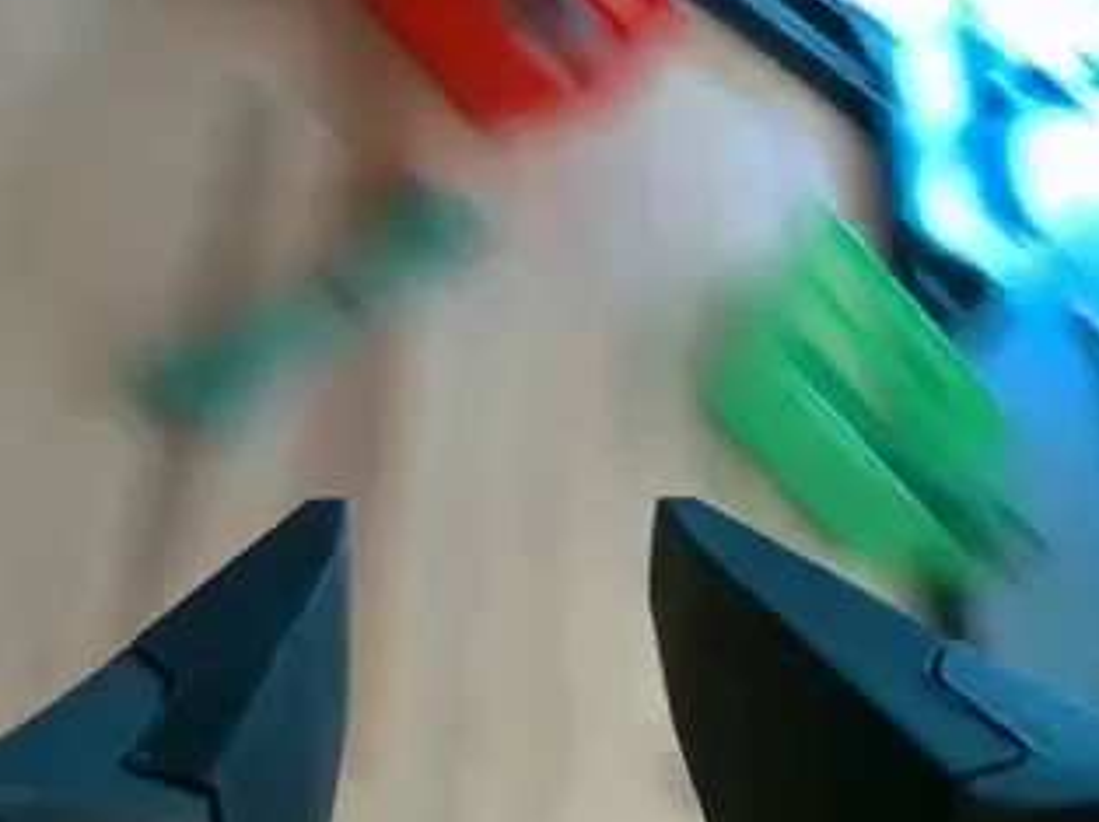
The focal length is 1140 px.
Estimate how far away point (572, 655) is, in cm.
41.7
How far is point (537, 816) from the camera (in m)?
0.38
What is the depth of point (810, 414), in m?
0.49
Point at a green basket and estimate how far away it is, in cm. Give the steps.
Pixel: (820, 417)
Edges: (749, 285), (999, 563)
Apparent span = √((999 − 749)² + (563 − 285)²) = 374 px
Physical span ≈ 16.3 cm
Depth = focal length × physical span / apparent span = 1140 × 16.3 / 374 = 49.7 cm
